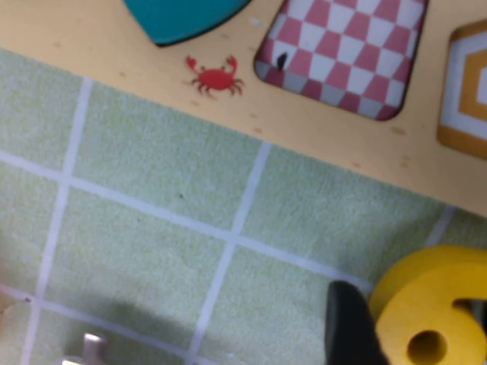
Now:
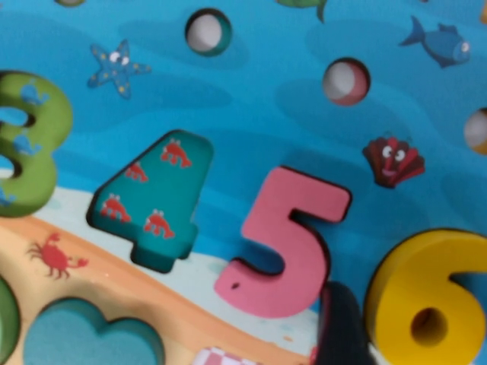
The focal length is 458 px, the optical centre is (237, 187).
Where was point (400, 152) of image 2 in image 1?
out of view
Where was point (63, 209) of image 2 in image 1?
out of view
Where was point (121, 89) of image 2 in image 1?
out of view
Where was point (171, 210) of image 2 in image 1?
out of view
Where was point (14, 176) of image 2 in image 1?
out of view
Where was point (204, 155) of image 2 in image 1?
out of view
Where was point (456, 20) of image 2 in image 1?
out of view
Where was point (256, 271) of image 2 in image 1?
out of view
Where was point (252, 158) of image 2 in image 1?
out of view
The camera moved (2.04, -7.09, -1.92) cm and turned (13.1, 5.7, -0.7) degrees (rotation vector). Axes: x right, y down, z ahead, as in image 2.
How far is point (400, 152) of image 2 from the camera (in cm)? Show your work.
In image 1: out of view, so can't triangulate
Estimated depth ≈ 12.8 cm
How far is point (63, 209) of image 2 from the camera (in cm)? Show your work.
In image 1: out of view, so can't triangulate
Estimated depth ≈ 13.2 cm
